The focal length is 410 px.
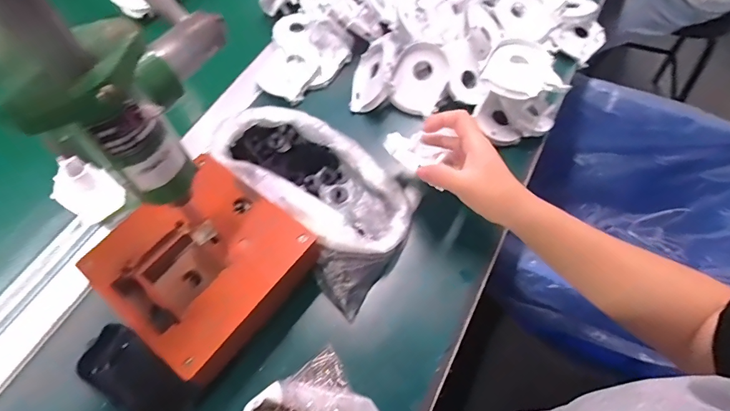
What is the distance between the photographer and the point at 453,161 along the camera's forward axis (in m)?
0.438

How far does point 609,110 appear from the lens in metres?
0.723

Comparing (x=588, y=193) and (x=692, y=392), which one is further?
(x=588, y=193)

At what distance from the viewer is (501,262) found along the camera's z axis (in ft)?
1.905

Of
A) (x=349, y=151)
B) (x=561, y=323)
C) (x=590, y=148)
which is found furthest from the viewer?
(x=590, y=148)

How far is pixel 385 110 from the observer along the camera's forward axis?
520mm

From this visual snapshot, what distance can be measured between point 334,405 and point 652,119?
2.410ft

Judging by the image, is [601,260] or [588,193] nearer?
[601,260]

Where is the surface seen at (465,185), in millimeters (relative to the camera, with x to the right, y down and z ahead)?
(93, -19, 376)

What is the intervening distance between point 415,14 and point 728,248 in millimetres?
612

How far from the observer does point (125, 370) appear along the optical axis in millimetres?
373

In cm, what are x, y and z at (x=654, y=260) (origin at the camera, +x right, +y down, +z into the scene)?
(25.9, 4.9, 36.1)

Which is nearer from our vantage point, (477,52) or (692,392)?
(692,392)

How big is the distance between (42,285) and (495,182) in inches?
22.15

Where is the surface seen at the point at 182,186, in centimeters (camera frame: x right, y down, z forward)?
(-12.4, -1.3, 28.1)

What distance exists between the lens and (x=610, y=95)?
0.730 meters

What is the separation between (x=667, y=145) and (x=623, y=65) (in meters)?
0.861

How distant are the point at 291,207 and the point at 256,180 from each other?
48 millimetres

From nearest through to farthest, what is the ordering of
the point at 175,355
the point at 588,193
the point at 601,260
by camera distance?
the point at 175,355 < the point at 601,260 < the point at 588,193

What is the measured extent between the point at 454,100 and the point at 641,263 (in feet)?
0.882

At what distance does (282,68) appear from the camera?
0.519 meters

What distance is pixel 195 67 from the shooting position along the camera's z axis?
267 mm

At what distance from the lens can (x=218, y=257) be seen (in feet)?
1.209
